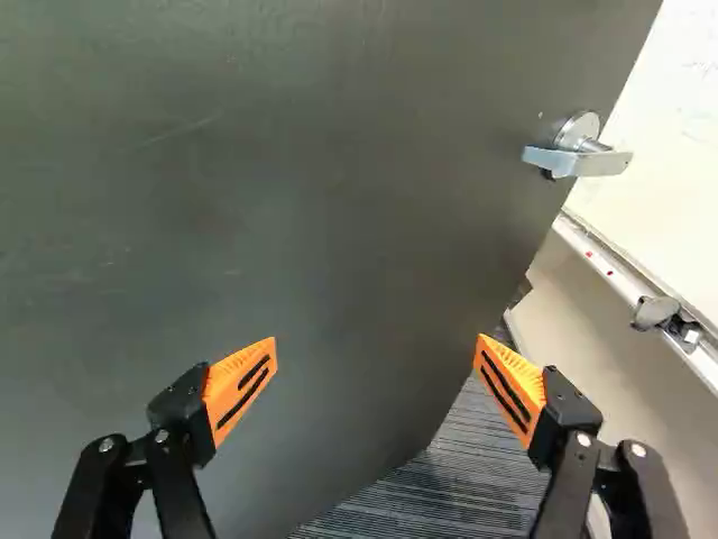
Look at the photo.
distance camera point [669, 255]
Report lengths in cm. 64.8cm
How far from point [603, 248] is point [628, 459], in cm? 102.7cm
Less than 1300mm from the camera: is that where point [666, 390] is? yes
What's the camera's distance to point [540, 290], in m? 1.350m
